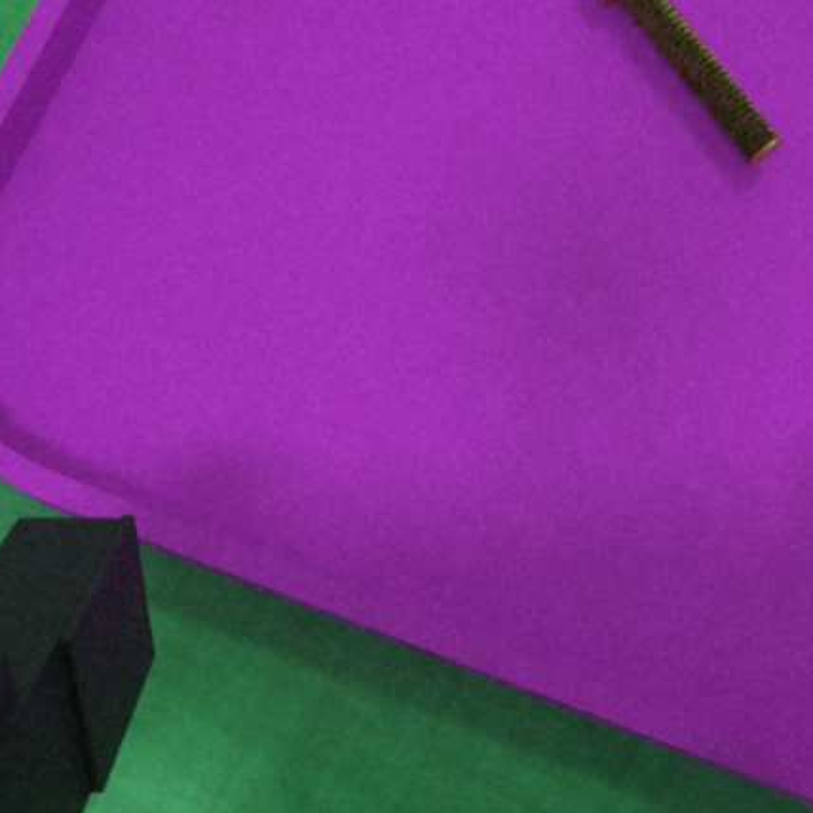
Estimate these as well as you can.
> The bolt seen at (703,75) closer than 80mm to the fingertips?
no
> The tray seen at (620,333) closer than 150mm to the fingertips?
yes
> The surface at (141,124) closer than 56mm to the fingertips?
no
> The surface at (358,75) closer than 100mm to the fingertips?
no
